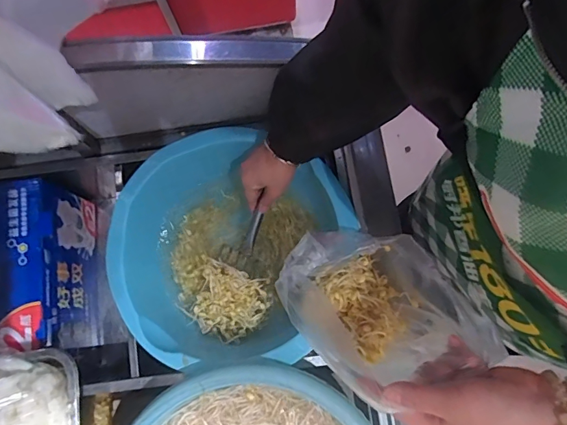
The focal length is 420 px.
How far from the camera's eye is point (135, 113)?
65.4cm

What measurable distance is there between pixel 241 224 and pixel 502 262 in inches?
18.32

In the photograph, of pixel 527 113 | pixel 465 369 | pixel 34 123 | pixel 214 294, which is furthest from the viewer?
pixel 214 294

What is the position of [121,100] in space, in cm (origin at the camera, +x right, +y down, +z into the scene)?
(-23.5, -16.2, 61.0)

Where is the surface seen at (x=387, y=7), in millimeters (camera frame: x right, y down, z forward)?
(69, -135, 277)

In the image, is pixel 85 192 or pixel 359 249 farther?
pixel 85 192

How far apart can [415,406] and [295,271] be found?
0.22m

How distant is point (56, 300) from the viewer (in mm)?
692

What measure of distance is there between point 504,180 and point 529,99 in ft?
0.18

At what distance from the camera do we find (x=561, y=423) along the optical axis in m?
0.30

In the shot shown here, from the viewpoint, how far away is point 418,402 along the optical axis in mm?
343

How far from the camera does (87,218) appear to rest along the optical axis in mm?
851

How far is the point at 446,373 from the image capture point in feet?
1.17

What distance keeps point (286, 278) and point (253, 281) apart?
0.21 meters

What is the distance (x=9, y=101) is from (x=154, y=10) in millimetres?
976

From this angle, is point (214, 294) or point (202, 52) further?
point (214, 294)

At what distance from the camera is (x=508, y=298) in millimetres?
480

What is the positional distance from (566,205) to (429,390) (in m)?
0.19

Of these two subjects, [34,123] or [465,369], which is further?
[34,123]

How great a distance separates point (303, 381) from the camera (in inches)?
22.03

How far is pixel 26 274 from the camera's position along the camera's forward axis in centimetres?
66.9

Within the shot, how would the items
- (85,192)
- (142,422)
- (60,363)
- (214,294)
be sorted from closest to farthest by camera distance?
(142,422) < (60,363) < (214,294) < (85,192)

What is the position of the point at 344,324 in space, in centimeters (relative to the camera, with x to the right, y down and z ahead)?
(7.9, 14.5, 54.2)
